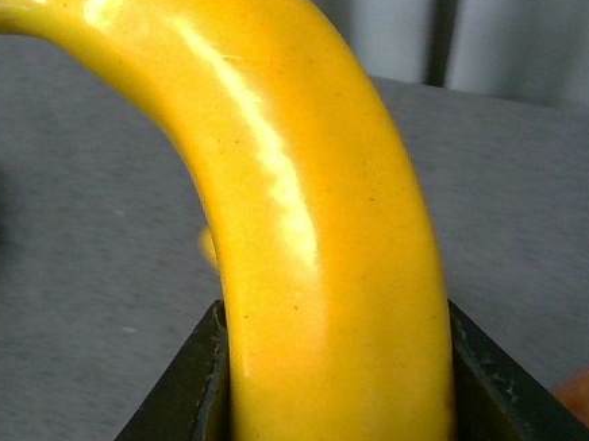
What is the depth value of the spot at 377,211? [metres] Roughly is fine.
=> 0.08
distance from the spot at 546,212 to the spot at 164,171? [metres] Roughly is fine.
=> 0.27
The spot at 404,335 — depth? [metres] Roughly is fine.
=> 0.08
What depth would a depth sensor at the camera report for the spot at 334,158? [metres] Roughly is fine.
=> 0.08
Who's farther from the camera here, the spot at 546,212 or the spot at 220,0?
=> spot at 546,212
